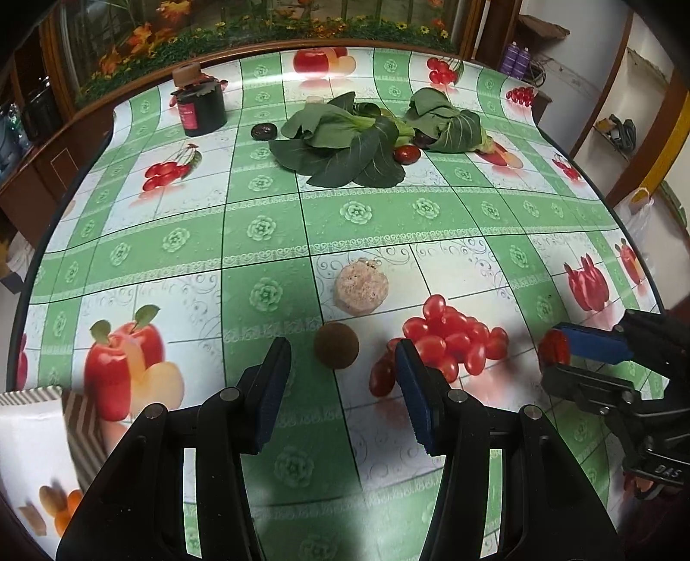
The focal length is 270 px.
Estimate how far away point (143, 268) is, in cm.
15.3
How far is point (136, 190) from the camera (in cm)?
19.5
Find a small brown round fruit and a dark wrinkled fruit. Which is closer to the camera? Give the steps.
Small brown round fruit: at (336, 345), depth: about 13.5 cm
Dark wrinkled fruit: at (263, 131), depth: about 22.7 cm
Compare the depths: 13.5 < 22.7
Closer to the camera: small brown round fruit
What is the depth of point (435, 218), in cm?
19.3
